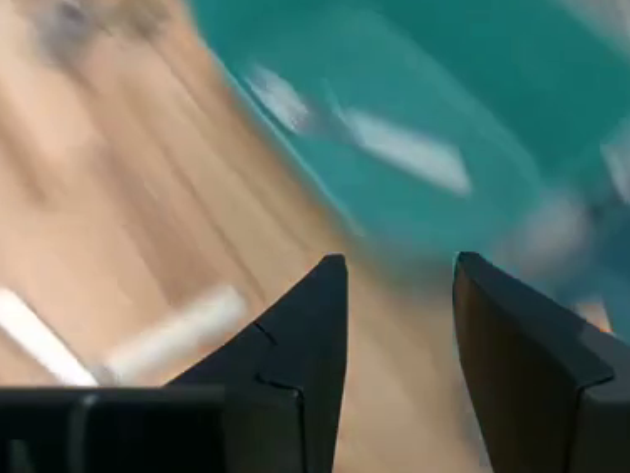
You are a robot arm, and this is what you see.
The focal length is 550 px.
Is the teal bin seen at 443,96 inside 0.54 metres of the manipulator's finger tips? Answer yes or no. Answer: yes
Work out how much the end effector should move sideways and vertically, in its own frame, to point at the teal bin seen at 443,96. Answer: right 0.059 metres, down 0.032 metres
